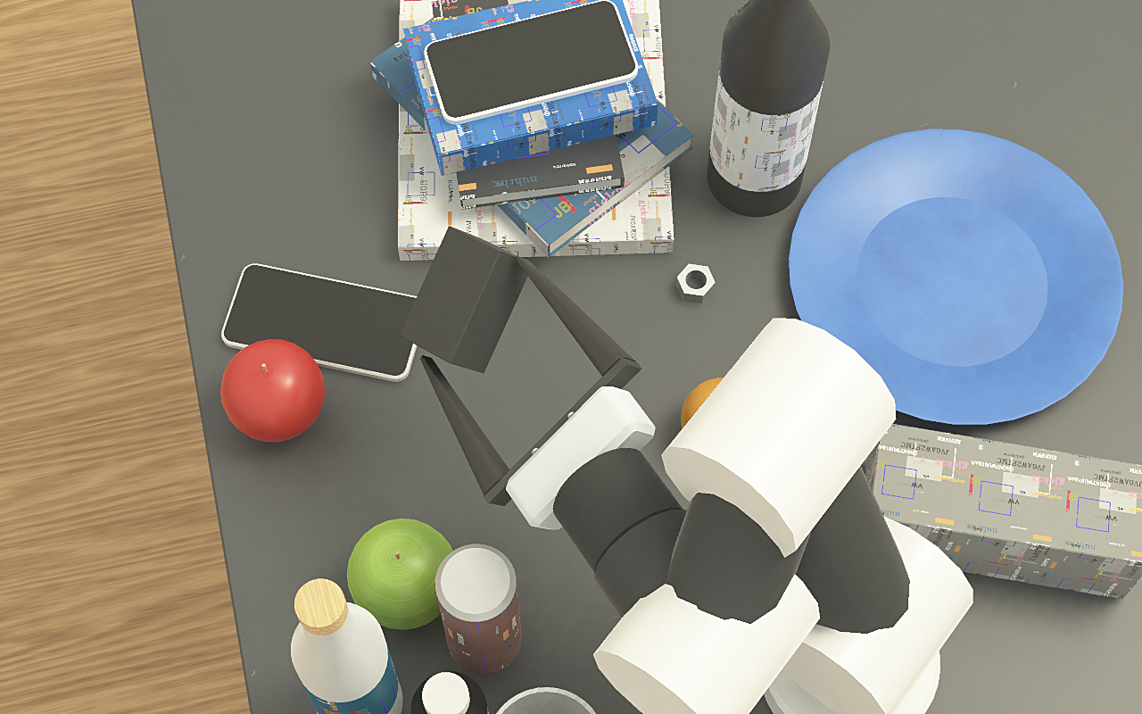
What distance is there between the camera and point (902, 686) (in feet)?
3.91

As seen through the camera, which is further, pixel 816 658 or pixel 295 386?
pixel 295 386

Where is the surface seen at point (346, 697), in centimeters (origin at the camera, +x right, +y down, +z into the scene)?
(-14.3, 21.7, 120.9)

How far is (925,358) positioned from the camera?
1.44 m

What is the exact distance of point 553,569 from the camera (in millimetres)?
1375

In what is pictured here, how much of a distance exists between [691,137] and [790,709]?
481 millimetres

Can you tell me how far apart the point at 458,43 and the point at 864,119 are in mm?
338

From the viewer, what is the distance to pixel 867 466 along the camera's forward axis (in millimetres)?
1390

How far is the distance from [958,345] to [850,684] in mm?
356

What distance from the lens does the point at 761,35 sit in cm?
130.5

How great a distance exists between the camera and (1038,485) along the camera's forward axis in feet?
4.33

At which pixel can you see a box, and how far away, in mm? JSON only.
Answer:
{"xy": [465, 301], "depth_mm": 1249}

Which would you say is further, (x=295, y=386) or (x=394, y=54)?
(x=394, y=54)

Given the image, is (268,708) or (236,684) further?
(236,684)

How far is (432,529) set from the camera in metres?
1.33

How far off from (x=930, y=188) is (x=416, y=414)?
444 mm

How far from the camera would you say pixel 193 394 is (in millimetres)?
2120

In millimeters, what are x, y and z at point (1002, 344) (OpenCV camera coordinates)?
(329, -9, 1445)
